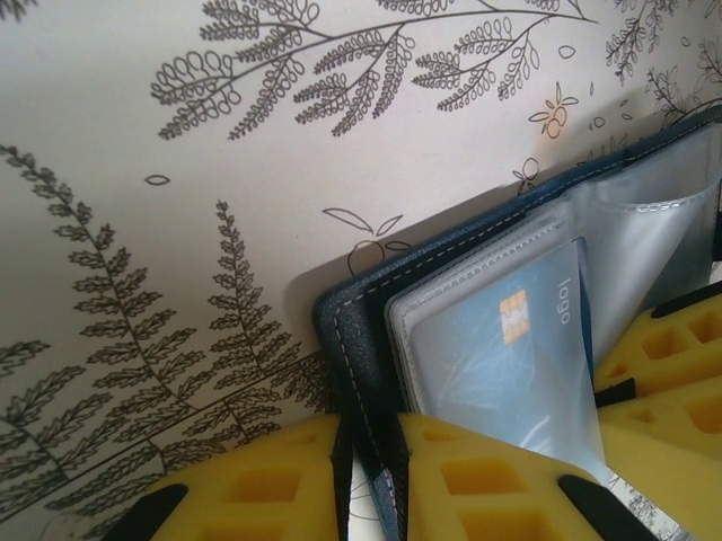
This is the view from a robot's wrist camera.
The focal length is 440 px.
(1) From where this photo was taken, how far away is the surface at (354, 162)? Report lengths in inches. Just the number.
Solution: 3.3
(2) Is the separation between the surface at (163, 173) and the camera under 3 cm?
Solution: No
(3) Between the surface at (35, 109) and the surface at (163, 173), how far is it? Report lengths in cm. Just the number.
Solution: 1.7
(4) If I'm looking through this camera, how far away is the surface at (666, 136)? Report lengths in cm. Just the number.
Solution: 12.7
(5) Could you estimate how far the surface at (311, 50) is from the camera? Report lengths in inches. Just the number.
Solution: 3.0
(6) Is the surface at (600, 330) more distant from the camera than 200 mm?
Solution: No
